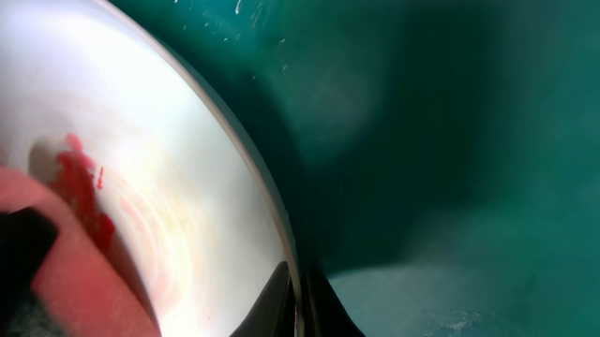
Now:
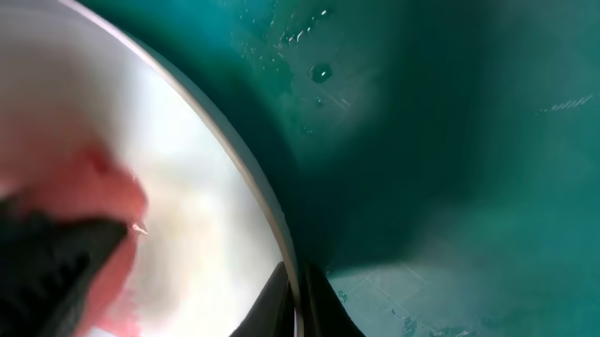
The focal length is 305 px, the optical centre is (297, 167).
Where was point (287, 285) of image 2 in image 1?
on the gripper
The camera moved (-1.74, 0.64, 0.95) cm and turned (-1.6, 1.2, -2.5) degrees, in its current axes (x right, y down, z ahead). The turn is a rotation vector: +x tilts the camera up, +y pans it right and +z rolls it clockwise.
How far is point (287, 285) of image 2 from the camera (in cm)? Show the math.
In image 1: it moves with the camera, so can't triangulate
Estimated depth: about 7.6 cm
